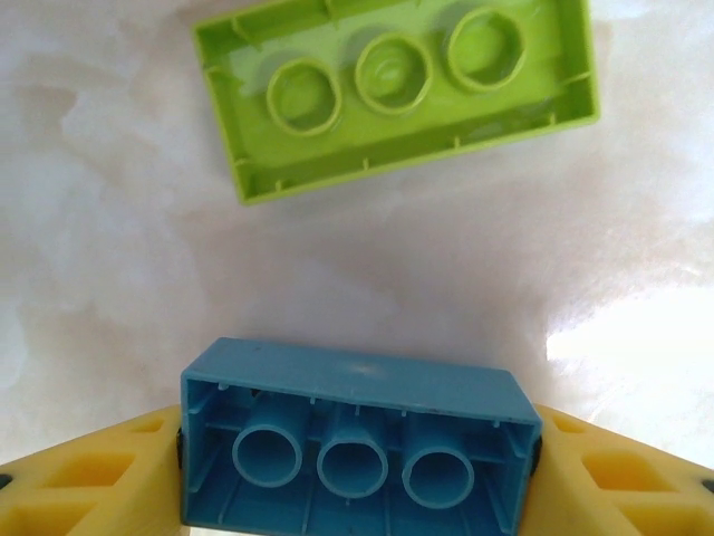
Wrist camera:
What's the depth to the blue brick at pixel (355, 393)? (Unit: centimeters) 7.6cm
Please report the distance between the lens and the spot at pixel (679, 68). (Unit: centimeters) 8.2cm
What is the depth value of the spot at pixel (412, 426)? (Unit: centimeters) 8.0cm
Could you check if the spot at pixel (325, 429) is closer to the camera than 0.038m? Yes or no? no
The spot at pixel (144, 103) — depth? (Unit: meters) 0.090m
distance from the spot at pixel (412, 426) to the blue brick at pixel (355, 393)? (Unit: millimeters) 14mm
